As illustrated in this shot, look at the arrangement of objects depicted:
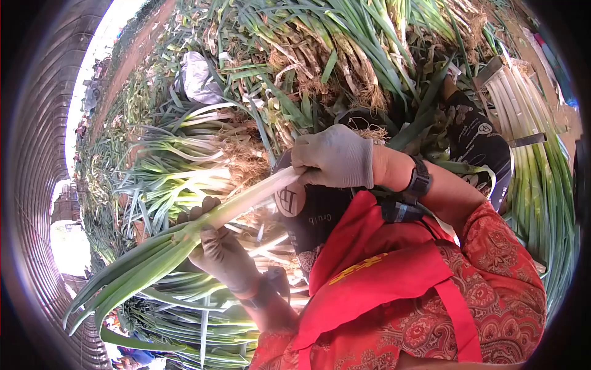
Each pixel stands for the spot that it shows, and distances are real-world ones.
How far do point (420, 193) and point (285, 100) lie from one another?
552 mm

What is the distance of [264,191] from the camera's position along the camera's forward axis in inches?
10.80

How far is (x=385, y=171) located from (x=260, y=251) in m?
0.65

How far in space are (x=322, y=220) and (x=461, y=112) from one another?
0.55 m

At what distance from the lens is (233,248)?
0.875 feet

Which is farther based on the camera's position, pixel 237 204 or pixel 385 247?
pixel 385 247

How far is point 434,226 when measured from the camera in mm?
334

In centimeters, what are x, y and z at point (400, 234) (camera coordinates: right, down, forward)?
(20.8, 10.7, 34.2)

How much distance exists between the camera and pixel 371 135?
0.36 metres

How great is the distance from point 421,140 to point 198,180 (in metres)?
0.84

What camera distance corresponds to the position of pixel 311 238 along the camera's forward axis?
1.143ft

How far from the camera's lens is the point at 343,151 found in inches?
8.77

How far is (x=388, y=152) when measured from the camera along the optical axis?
229 mm

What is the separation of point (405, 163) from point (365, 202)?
157 mm

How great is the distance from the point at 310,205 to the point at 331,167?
0.402 feet

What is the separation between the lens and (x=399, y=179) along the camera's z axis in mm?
223

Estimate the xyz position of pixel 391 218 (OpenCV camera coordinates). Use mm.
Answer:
(131, 52, 244)

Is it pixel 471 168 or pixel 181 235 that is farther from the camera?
pixel 471 168

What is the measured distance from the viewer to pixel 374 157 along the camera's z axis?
0.754 ft

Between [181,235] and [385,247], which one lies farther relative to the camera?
[385,247]

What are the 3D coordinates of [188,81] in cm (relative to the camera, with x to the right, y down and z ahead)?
(-63.2, -57.0, 82.5)
